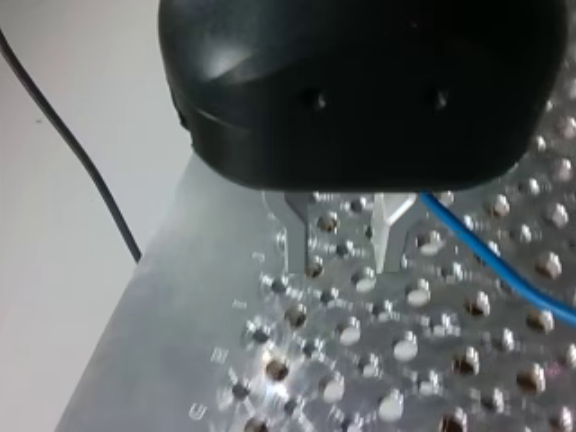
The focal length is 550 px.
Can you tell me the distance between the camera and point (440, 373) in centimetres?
17.9

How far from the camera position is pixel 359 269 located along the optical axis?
0.20 meters

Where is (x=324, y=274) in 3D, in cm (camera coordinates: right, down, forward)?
(1.4, 2.2, 20.5)

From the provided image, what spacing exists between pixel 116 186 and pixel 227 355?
0.10 metres

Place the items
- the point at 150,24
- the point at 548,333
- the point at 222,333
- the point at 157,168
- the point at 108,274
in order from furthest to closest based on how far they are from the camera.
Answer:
the point at 150,24 > the point at 157,168 > the point at 108,274 > the point at 222,333 > the point at 548,333

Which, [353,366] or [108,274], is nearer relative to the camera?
[353,366]

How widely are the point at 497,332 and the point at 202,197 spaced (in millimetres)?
129

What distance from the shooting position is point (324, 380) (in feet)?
0.61

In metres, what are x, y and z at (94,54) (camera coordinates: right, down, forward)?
(-0.106, -0.088, 0.306)

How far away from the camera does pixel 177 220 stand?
0.765 ft

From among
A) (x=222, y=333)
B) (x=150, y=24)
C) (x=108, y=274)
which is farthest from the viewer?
(x=150, y=24)

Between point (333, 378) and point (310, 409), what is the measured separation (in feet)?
0.04

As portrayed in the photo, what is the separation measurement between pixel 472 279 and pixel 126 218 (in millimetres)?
148

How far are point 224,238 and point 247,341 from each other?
4.5cm

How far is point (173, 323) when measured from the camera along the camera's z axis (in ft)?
0.69

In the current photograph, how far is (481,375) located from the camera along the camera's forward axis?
17.6 centimetres

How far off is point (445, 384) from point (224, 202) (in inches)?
4.49

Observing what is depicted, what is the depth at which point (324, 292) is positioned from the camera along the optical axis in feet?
0.66

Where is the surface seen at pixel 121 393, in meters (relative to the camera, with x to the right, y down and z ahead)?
(-0.061, 0.065, 0.200)

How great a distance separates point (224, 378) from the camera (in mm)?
194

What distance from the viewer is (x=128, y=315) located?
215mm

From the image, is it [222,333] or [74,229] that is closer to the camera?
[222,333]

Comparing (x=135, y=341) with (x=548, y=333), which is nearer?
(x=548, y=333)
